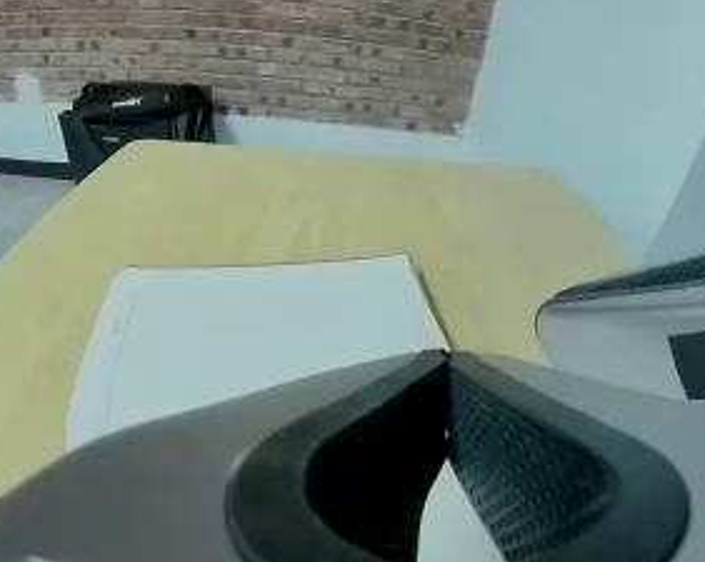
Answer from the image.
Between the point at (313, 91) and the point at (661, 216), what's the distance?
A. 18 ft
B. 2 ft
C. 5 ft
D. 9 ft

A.

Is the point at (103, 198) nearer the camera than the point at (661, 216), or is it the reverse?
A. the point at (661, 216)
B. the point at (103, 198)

B.

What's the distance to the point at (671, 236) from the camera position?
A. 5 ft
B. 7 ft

B.

